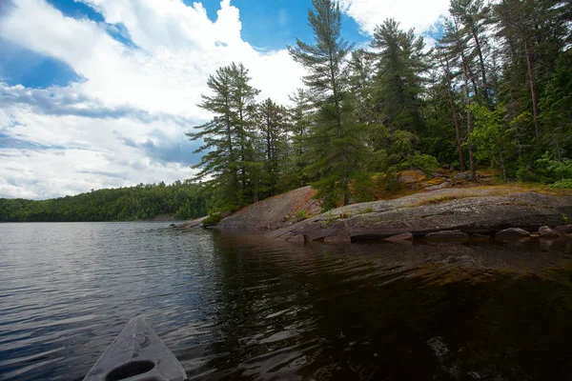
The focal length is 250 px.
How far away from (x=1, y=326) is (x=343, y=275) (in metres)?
7.51

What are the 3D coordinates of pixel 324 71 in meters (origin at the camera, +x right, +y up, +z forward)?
(3.16, 9.73, 20.28)

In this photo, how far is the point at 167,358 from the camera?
2.97 metres

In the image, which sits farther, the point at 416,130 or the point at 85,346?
the point at 416,130

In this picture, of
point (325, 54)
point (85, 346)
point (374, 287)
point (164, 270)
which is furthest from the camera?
point (325, 54)

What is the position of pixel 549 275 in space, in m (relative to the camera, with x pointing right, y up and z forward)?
(6.44, -2.08, 6.04)

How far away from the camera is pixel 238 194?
32.2 meters

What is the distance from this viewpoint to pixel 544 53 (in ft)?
73.6

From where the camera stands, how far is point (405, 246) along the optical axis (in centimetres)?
1141

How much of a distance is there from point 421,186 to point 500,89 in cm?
1837

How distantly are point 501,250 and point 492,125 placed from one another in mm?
13449

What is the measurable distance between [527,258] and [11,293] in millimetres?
15111

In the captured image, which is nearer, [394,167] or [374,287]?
[374,287]

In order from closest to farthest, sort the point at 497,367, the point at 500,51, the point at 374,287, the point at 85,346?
the point at 497,367 → the point at 85,346 → the point at 374,287 → the point at 500,51

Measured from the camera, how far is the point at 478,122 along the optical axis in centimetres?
1897

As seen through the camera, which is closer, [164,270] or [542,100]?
[164,270]

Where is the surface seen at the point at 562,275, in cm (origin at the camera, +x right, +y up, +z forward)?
(671, -207, 600)

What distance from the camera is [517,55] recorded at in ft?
81.6

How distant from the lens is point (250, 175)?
32062 millimetres

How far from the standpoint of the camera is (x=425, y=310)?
4.48 metres

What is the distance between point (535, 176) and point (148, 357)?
25091 mm

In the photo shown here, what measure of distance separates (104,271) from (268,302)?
24.0 feet

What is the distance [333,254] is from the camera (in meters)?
10.6
